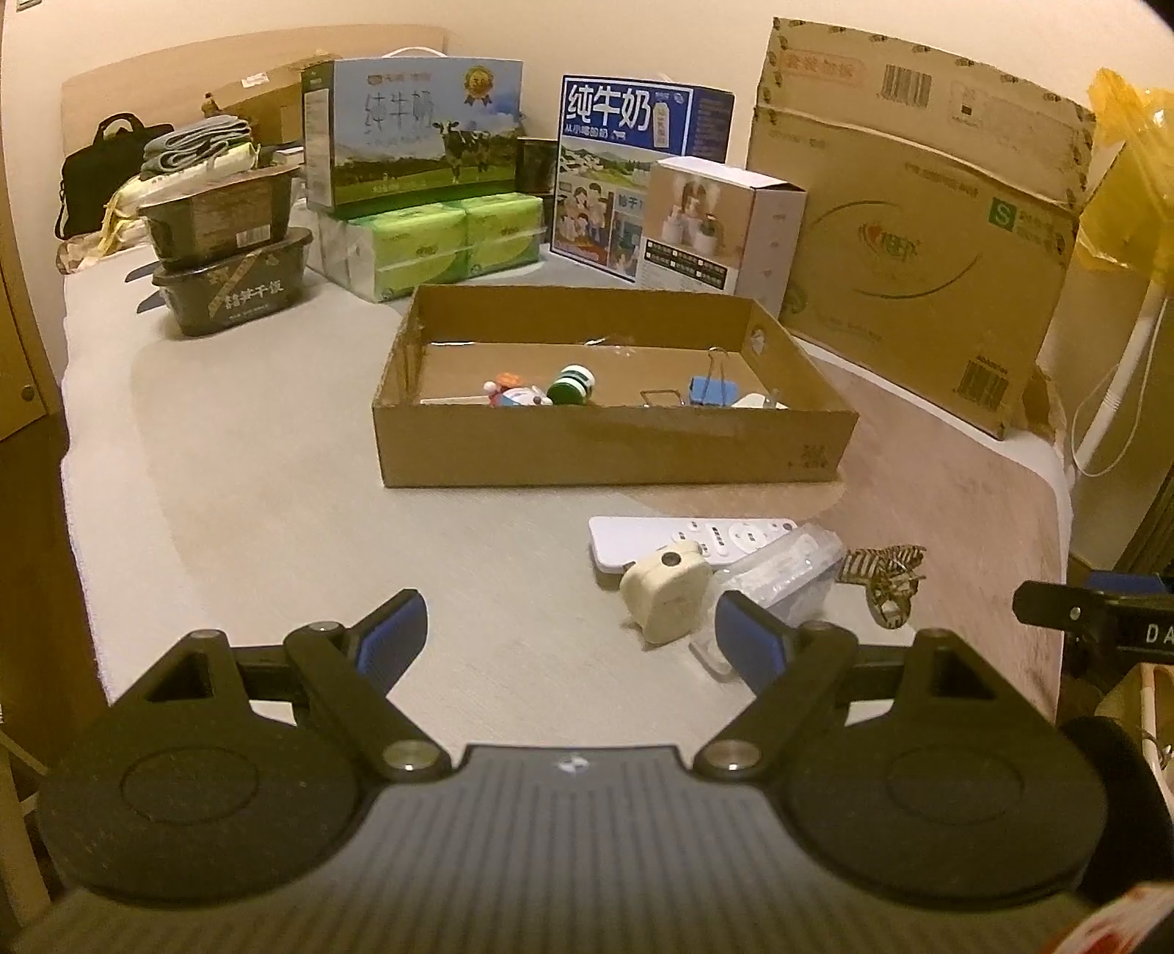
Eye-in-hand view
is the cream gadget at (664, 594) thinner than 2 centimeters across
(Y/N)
N.

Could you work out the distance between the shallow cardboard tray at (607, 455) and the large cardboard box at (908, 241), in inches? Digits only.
16.6

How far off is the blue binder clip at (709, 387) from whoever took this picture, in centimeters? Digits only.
45.3

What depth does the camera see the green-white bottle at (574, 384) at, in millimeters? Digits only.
411

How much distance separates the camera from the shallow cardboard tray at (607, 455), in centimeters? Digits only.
34.6

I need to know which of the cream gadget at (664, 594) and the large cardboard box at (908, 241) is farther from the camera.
large cardboard box

